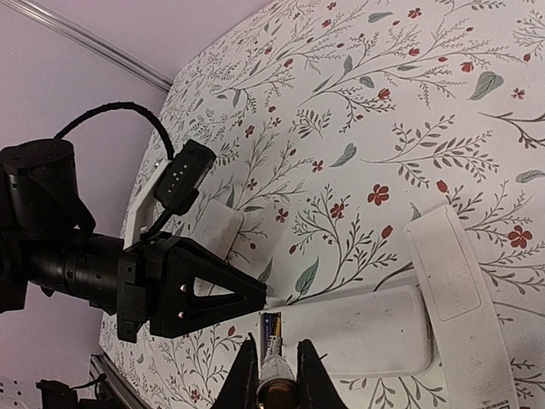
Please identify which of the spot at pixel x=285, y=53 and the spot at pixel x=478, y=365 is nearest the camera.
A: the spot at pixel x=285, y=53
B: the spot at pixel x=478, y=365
B
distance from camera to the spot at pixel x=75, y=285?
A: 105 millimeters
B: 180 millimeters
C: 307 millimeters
B
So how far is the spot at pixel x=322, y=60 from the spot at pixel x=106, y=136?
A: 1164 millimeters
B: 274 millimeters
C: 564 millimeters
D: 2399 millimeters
C
